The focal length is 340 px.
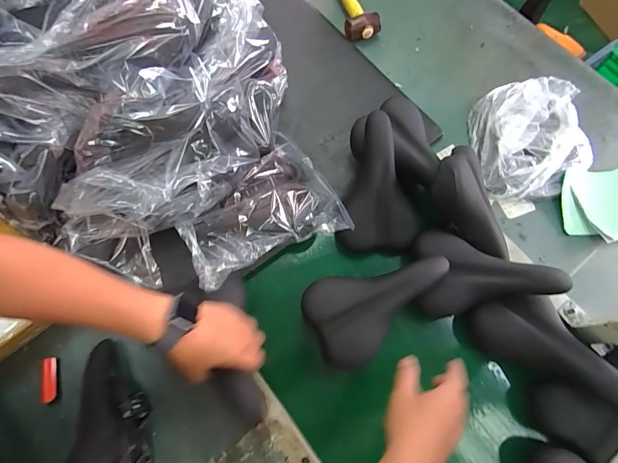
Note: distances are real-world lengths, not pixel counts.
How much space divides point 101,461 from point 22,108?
49.6 cm

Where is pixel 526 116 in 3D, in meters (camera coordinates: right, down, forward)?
(0.455, -0.240, 0.721)

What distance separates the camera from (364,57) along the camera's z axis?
2.715ft

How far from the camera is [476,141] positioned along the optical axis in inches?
29.66

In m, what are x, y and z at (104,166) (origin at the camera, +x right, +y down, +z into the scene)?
(-0.303, -0.096, 0.511)

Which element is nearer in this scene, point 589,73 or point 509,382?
point 509,382

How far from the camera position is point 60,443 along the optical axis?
1.877 feet

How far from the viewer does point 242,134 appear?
0.62m

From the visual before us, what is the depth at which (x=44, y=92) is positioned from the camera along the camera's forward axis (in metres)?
0.51

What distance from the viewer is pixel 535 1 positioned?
130.8cm

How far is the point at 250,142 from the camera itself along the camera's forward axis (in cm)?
64.2

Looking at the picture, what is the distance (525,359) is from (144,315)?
24.77 inches

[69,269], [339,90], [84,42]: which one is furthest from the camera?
[339,90]

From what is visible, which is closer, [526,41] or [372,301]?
[372,301]

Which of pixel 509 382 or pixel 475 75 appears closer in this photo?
pixel 509 382

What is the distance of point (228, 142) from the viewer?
596mm

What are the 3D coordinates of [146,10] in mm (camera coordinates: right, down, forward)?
(-234, -318, 495)

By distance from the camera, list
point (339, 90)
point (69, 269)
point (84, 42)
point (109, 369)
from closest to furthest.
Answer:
point (69, 269) < point (84, 42) < point (109, 369) < point (339, 90)

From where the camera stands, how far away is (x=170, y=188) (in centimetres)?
52.9

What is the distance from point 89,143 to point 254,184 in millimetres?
259

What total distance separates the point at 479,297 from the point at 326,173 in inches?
14.93

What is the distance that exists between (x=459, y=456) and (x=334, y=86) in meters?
0.80

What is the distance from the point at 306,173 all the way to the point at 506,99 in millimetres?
476
